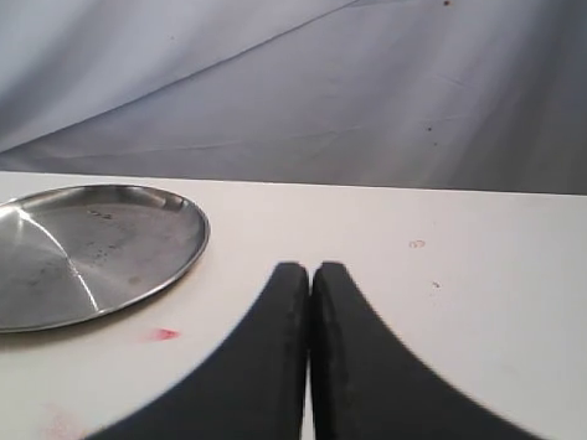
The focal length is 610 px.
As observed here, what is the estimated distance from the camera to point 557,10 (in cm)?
111.3

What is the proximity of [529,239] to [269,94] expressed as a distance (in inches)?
28.63

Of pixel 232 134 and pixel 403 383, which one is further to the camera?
pixel 232 134

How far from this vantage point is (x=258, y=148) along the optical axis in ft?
4.162

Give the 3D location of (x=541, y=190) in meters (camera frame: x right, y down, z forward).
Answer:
(0.514, -0.062, 1.267)

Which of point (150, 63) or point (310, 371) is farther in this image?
point (150, 63)

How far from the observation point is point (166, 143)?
1.276 m

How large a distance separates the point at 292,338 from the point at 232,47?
1153 mm

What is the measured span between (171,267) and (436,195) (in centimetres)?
31.5

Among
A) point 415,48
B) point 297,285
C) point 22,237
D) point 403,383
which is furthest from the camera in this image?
point 415,48

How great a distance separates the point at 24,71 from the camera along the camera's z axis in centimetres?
121.3

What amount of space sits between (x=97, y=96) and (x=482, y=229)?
2.923 ft

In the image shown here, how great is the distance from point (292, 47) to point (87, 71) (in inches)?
16.32

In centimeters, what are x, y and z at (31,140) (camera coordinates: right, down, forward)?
(-55.1, -16.8, 129.5)

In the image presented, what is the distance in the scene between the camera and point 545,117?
1.202 m

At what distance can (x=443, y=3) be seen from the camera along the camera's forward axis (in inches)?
44.23

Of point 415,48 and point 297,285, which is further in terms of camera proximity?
point 415,48

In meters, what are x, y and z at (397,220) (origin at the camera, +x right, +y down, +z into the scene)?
(0.110, 0.000, 0.647)

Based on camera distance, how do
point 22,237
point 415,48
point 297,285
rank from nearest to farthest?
point 297,285 < point 22,237 < point 415,48

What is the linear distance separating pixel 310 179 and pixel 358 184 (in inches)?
3.94

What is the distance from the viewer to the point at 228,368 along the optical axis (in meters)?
0.079

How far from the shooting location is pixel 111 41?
118.5 cm

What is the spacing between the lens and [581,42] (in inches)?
44.68
